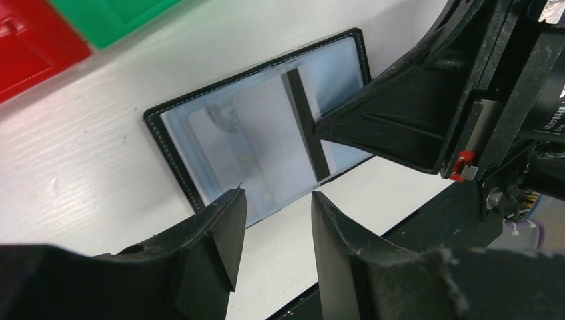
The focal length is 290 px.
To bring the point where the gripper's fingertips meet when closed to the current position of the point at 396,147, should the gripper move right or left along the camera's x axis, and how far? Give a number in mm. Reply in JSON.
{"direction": "right", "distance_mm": 73}

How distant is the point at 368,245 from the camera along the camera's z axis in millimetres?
77

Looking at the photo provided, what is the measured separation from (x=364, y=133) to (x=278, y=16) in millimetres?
92

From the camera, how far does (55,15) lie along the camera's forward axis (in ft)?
0.33

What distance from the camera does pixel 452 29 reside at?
0.439 feet

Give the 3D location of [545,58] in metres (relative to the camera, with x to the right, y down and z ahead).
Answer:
(0.108, -0.044, 0.119)

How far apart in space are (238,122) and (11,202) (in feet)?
0.42

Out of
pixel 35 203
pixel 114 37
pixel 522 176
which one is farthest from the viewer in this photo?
pixel 522 176

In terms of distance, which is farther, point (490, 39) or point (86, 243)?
point (86, 243)

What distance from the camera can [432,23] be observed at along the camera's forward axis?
0.24m

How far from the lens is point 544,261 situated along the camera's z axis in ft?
0.10

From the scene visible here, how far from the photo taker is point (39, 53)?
0.11m

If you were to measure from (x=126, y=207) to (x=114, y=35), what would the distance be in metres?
0.10

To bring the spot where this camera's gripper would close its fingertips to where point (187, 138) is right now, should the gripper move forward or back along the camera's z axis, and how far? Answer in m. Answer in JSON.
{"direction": "forward", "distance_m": 0.029}

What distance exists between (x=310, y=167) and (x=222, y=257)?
0.13 meters

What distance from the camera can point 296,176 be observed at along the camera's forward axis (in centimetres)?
21.4

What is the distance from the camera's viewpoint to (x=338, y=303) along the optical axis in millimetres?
69

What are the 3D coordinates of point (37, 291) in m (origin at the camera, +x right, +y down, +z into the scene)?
(-0.028, 0.014, 0.032)

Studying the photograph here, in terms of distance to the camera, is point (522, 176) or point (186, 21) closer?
point (186, 21)

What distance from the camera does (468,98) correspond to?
14.3 cm

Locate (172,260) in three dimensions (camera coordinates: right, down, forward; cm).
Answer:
(-2.4, 2.1, 6.1)

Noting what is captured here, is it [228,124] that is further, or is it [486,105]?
[228,124]

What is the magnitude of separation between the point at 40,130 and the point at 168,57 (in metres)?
0.07

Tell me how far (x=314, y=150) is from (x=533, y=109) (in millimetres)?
125

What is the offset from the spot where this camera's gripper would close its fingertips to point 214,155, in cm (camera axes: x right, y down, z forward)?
(-4.2, -2.2, 3.8)

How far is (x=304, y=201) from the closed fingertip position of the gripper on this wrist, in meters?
0.09

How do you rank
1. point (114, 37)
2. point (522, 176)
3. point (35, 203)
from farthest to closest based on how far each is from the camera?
point (522, 176)
point (35, 203)
point (114, 37)
